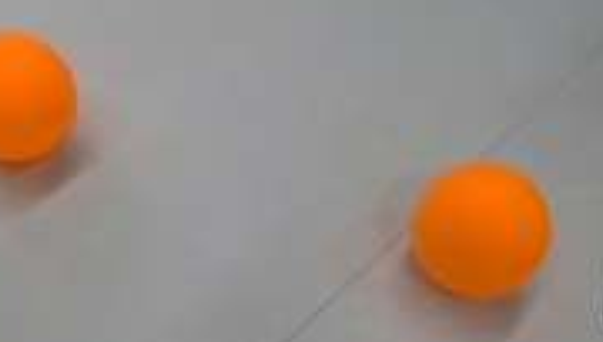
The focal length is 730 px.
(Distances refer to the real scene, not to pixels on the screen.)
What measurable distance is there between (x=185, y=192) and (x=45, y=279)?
0.054 m

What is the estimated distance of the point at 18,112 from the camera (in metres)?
0.213

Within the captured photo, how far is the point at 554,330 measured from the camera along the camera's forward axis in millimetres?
227

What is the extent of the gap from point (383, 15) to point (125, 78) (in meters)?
0.115

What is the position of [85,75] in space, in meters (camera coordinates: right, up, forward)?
(-0.079, 0.034, 0.267)

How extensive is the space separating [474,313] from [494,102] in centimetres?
10.0

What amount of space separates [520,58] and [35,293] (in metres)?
0.217

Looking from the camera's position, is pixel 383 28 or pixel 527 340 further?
pixel 383 28

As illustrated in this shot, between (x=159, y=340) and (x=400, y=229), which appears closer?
(x=159, y=340)

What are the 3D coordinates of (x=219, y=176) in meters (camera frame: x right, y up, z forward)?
(-0.028, -0.002, 0.245)

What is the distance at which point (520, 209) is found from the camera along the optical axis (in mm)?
208

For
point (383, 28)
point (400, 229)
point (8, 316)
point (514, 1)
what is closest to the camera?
point (8, 316)

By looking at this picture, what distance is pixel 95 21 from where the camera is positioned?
28.7 centimetres

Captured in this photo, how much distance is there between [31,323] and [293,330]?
0.075 metres

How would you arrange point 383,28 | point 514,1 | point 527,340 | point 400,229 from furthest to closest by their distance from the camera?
point 514,1 > point 383,28 > point 400,229 > point 527,340

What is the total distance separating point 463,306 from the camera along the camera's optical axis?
22.7 cm

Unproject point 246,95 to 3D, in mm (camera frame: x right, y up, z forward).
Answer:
(-21, 27, 273)

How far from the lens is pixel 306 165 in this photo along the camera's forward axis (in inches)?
10.05

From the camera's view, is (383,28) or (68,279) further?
(383,28)

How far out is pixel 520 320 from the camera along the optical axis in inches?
8.95

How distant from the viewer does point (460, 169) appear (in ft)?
0.715

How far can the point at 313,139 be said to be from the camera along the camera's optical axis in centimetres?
26.4

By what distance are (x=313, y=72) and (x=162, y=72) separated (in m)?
0.058
